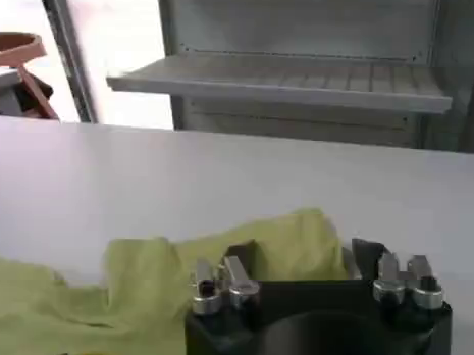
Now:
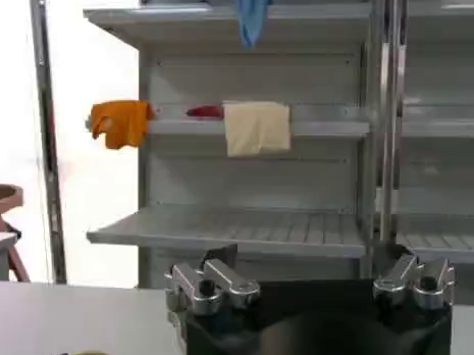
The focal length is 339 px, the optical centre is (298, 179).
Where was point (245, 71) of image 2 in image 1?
out of view
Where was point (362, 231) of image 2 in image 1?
[445, 81]
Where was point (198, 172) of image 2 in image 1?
[232, 9]
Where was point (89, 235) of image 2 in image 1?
[109, 80]
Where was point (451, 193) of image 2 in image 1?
out of view
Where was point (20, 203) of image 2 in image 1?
[42, 53]
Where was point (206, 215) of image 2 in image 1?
[245, 62]
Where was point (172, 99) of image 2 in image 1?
out of view
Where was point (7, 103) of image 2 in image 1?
out of view
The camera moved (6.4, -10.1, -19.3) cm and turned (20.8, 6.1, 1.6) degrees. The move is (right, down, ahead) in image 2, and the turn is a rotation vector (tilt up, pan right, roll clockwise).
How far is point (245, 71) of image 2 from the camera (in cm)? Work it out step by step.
In image 1: out of view, so can't triangulate
Depth by eye: about 136.0 cm
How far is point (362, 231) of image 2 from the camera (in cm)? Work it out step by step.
In image 1: (445, 81)
Lens distortion: small
Corrected for the turn = (445, 81) rotated by (-20.8, -6.1, -1.6) degrees = (398, 205)
Shift in x = 398 - 362 = 36 px
Pixels from centre = 398 - 298 = 100 px
Depth = (focal length * move right - pixels from centre * move ahead) / shift = (339 * 6.4 - 100 * (-19.3)) / 36 = (2169.6 - (-1930)) / 36 = 4099.6 / 36 = 113.9 cm
